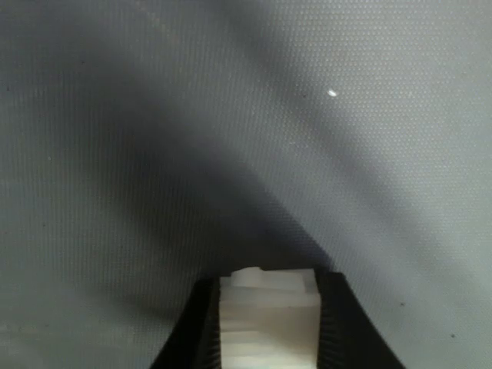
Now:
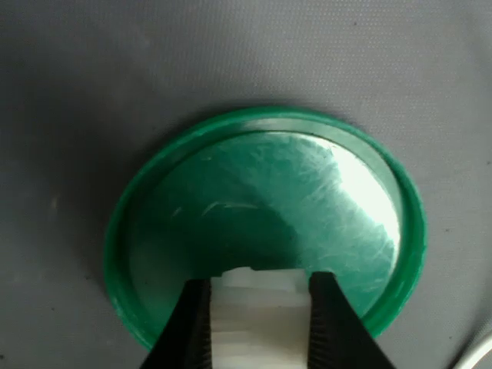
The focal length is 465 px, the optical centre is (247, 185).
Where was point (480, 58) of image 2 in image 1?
out of view
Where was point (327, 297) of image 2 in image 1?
on the gripper
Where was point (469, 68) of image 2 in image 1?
out of view
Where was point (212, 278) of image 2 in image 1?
on the gripper
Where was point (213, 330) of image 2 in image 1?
on the gripper
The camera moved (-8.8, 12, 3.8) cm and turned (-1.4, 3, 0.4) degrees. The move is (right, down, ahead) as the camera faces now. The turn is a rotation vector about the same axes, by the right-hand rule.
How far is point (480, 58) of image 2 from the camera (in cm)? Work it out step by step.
Match in image 1: out of view, so can't triangulate
Depth ≈ 10.9 cm
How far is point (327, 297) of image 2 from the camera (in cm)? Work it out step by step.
Match in image 1: it moves with the camera, so can't triangulate
Depth ≈ 10.0 cm
